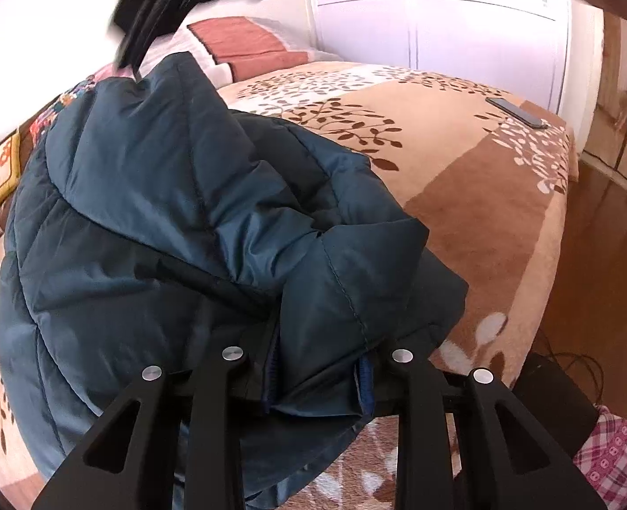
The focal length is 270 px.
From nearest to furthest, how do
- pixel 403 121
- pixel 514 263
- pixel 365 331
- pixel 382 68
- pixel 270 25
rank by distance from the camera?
pixel 365 331
pixel 514 263
pixel 403 121
pixel 382 68
pixel 270 25

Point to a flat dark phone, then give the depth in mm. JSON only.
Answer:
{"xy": [518, 112], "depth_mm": 426}

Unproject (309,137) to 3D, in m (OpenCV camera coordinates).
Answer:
(-0.003, -0.085, 0.183)

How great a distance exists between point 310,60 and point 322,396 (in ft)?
4.143

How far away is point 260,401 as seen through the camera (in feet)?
0.211

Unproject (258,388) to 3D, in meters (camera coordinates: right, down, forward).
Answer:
(-0.016, 0.038, 0.068)

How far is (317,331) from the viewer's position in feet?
0.284

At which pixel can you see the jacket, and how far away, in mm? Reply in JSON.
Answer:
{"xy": [156, 222], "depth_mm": 118}

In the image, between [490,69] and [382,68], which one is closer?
[382,68]

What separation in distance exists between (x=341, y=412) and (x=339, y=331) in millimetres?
29

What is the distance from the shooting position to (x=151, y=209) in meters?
0.117

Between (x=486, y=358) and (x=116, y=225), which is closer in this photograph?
(x=116, y=225)

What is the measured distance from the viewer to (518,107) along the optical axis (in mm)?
452

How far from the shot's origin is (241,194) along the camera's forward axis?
12.4cm

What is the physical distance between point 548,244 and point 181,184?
312mm

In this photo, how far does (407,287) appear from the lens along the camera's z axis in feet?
0.315

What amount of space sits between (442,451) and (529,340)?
0.555ft

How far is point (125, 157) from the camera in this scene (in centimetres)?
11.2

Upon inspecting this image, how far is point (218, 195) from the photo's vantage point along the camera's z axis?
0.121 m

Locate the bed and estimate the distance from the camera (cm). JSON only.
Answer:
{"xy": [480, 204], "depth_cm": 24.3}
